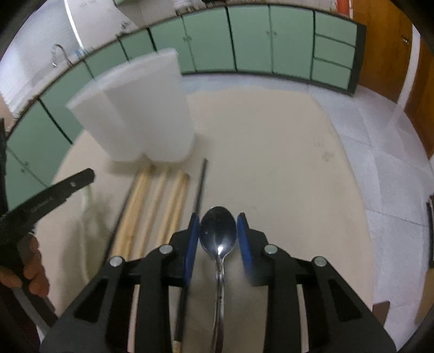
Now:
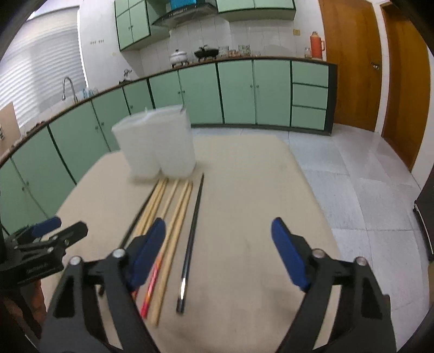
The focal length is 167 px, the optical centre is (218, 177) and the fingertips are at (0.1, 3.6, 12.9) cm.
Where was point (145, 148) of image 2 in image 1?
[114, 126]
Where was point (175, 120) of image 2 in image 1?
[154, 75]
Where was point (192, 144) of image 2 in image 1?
[187, 107]
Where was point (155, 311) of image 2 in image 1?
out of view
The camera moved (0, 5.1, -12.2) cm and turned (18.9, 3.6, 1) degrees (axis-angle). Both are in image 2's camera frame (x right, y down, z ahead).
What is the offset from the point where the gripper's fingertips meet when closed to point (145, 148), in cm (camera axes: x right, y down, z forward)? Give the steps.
In image 1: (114, 126)
Lens distortion: too large to triangulate
Depth ~ 29.5 cm
Right of the camera ~ -14.1 cm
Down from the camera ~ -5.7 cm
From the fingertips = (right, down, depth) - fingertips = (-14.1, -5.7, 29.5) - (0.1, 3.6, 12.9) = (-14.2, -9.3, 16.6) cm
Between the fingers? no
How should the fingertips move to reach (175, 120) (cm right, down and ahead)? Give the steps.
In image 1: (154, 75)
Lens distortion: too large to triangulate
Depth ~ 25.3 cm
Right of the camera ~ -7.0 cm
Down from the camera ~ -9.3 cm
From the fingertips = (right, down, depth) - fingertips = (-7.0, -9.3, 25.3) - (0.1, 3.6, 12.9) = (-7.1, -12.9, 12.4) cm
Between the fingers? no
